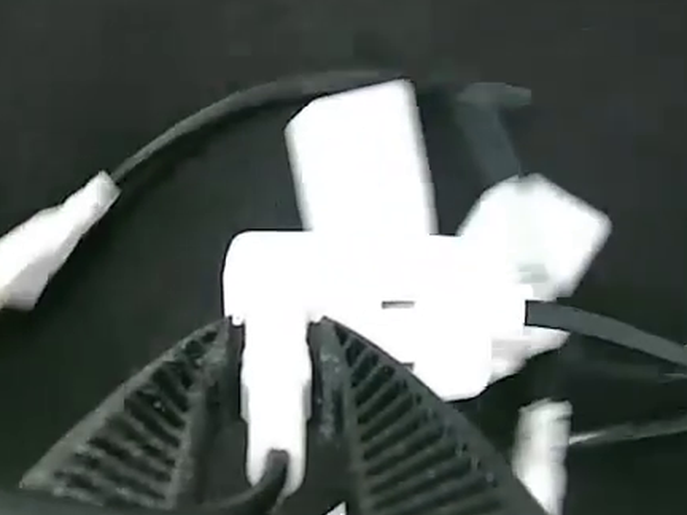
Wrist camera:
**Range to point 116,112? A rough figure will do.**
21 cm

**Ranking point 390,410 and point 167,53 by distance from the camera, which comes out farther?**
point 167,53

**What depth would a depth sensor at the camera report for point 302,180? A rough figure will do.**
20 cm

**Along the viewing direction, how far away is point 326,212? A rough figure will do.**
19 cm

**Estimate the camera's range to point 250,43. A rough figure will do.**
22 cm

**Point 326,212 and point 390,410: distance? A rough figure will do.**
10 cm

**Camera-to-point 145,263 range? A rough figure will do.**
21 cm

